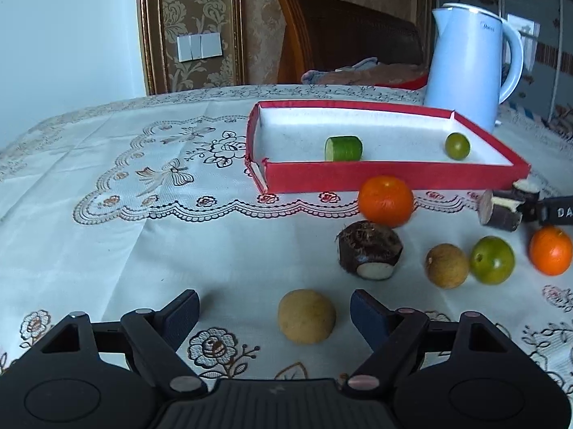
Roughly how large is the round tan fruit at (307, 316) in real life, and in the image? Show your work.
Physical size ≈ 3.0 cm
Edges: (277, 316), (336, 316)
Size in the image = 336 − 277 = 59 px
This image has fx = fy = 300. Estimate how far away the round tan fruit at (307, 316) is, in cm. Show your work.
Depth = focal length × physical size / size in the image = 300 × 3.0 / 59 = 15.3 cm
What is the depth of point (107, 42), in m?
0.69
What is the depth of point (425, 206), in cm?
24.5
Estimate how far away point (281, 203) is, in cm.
25.1
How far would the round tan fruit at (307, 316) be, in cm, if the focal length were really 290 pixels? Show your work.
Depth = focal length × physical size / size in the image = 290 × 3.0 / 59 = 14.7 cm
